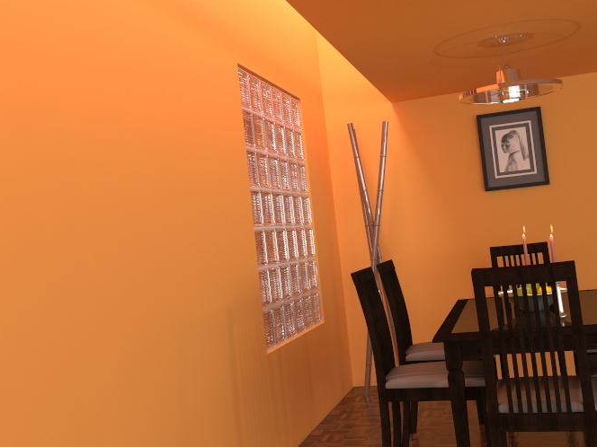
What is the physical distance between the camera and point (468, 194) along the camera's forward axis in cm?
479

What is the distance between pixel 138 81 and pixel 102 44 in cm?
22

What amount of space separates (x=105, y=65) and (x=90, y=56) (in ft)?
0.28

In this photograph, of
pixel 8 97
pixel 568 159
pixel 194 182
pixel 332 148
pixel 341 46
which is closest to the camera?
pixel 8 97

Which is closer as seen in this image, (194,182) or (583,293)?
(194,182)

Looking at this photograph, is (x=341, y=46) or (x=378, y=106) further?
(x=378, y=106)

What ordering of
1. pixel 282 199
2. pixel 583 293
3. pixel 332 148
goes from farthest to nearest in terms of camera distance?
pixel 332 148, pixel 282 199, pixel 583 293

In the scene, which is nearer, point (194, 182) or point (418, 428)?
point (194, 182)

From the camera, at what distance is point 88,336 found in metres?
1.98

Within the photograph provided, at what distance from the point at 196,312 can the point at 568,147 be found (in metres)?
2.83

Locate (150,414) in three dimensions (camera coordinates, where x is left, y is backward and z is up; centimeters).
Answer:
(42, -227, -54)

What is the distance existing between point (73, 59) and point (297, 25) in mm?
2659

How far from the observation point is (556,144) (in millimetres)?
4663

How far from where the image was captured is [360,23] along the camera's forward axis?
297cm

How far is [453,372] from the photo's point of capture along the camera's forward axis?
2.66 m

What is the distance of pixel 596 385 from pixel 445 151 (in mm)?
2545

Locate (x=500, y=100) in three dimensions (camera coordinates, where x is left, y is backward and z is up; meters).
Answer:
(-0.87, -3.47, 0.53)

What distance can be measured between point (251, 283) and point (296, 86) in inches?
59.0

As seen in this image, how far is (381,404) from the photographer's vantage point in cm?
288

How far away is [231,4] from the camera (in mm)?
3393

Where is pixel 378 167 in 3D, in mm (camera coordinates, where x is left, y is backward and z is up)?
(-493, -4920, 346)

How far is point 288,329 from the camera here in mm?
3760

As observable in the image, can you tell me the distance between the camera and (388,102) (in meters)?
4.90
